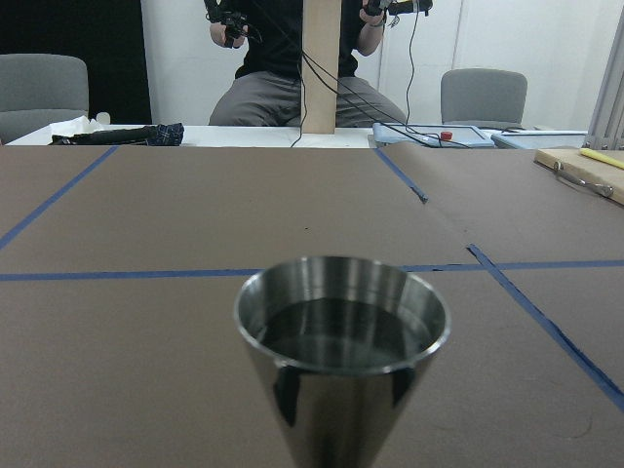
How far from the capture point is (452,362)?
0.27 meters

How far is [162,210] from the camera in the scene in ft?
1.53

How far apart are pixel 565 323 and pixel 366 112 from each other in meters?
1.29

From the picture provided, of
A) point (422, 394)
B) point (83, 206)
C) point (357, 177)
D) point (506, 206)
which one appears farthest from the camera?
point (357, 177)

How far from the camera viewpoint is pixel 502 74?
2.21 meters

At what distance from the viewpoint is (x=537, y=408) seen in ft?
0.78

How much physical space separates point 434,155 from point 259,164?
271 mm

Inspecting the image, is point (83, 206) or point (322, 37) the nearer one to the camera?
point (83, 206)

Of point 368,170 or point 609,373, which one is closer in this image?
point 609,373

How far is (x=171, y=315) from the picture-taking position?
301mm

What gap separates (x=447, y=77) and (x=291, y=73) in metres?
0.97

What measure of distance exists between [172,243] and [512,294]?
0.28 meters

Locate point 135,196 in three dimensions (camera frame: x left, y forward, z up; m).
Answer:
(0.195, 0.499, 0.044)

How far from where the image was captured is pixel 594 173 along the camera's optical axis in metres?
0.58

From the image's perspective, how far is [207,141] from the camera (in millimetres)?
1181

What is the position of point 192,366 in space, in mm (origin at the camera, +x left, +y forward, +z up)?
(68, 258, -74)

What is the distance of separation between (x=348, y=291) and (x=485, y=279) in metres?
0.27

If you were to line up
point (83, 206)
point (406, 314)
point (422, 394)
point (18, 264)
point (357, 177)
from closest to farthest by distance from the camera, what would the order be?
point (406, 314) → point (422, 394) → point (18, 264) → point (83, 206) → point (357, 177)

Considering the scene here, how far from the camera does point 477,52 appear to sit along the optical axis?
2.57 m

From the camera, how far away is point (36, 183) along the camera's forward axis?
0.53 metres

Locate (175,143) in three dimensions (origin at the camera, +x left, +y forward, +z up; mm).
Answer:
(332, 1103, 226)

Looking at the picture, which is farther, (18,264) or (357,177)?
(357,177)

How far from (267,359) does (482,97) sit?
2.42 m
